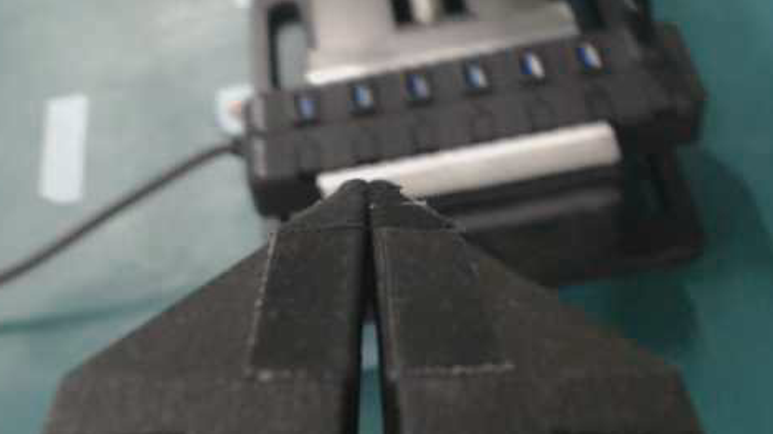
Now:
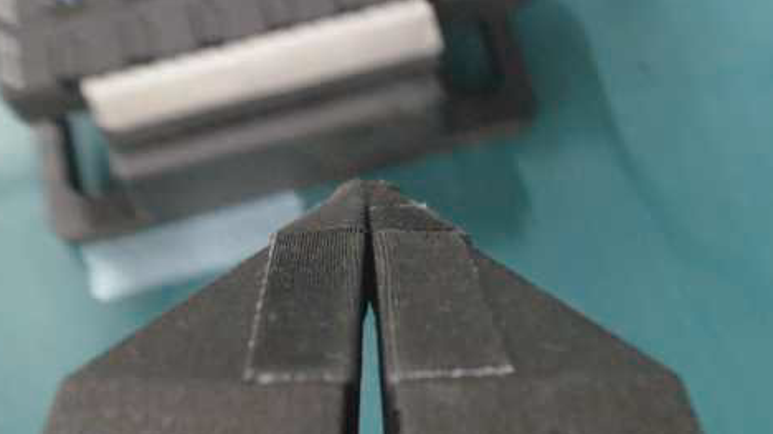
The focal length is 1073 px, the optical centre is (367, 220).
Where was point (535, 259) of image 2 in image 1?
[704, 369]
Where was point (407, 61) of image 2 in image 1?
[589, 168]
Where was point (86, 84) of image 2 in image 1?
[321, 177]
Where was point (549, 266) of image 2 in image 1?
[717, 375]
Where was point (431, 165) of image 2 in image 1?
[607, 285]
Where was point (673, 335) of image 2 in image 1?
out of view
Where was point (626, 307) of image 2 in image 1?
out of view
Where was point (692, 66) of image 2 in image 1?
out of view
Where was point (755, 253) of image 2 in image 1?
out of view
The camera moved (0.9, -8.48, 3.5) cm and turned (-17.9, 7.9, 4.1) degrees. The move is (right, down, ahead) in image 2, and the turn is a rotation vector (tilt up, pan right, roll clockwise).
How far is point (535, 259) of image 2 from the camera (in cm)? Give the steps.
Match in image 1: (704, 369)
Lens distortion: small
Corrected for the turn = (704, 369) rotated by (17.9, -7.9, -4.1) degrees = (546, 12)
Disparity in y = 12 - 259 = -247 px
Pixels from centre = 12 - 220 = -208 px
Depth = (focal length * move down - pixels from centre * move ahead) / disparity = (1073 * (-8.48) - (-208) * 3.5) / (-247) = (-9099.04 - (-728)) / (-247) = -8371.04 / (-247) = 33.9 cm
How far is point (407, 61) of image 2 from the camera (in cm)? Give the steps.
Match in image 1: (589, 168)
Lens distortion: small
Corrected for the turn = (589, 168) rotated by (17.9, -7.9, -4.1) degrees = (430, -192)
Disparity in y = -192 - 61 = -253 px
Pixels from centre = -192 - 220 = -412 px
Depth = (focal length * move down - pixels from centre * move ahead) / disparity = (1073 * (-8.48) - (-412) * 3.5) / (-253) = (-9099.04 - (-1442)) / (-253) = -7657.04 / (-253) = 30.3 cm
